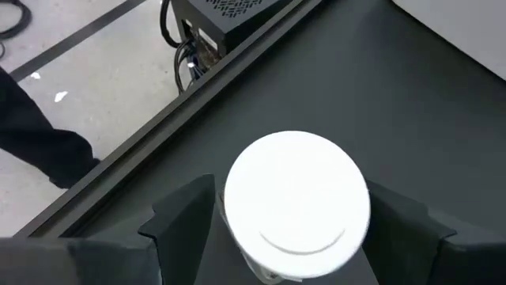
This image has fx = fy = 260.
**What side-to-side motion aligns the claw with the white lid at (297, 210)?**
2 millimetres to the right

